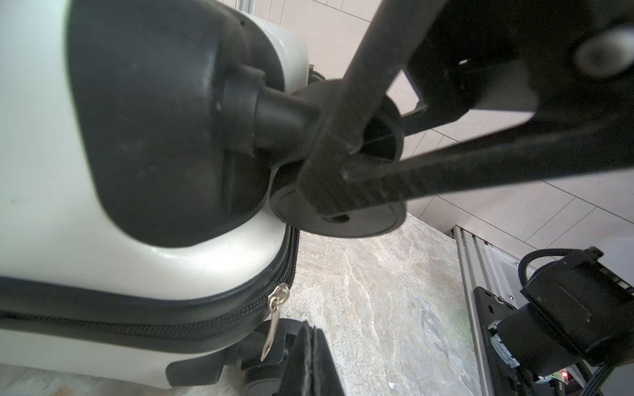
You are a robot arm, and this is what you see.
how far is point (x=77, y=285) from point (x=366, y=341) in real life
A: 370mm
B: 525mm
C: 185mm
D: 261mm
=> D
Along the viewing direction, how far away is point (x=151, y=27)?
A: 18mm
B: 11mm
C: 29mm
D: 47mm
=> D
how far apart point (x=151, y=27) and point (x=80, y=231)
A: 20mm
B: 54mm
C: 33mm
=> B
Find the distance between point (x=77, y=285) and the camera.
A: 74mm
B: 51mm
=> A
